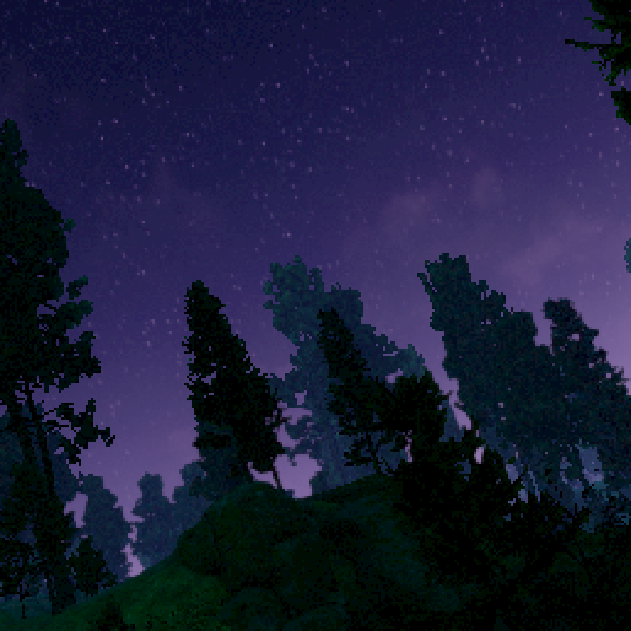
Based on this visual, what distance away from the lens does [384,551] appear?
38.0 meters

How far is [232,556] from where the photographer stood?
3738 centimetres

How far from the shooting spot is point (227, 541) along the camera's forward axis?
37.8 m

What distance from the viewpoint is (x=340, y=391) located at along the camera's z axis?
205 ft

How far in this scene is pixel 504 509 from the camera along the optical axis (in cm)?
2540

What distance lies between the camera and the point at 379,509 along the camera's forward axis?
4898cm
